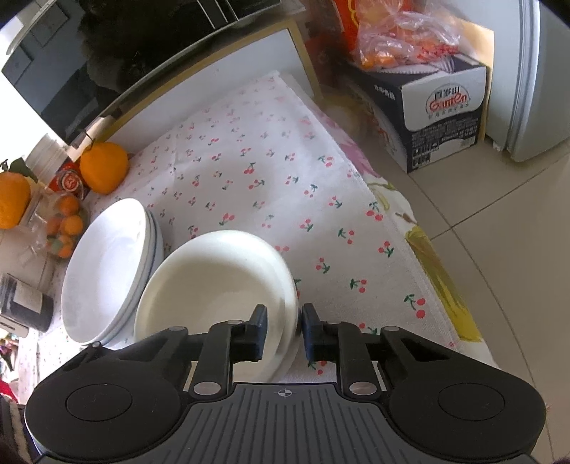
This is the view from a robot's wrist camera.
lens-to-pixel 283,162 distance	0.268 m
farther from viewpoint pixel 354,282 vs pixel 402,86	Pixel 402,86
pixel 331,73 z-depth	0.643 m
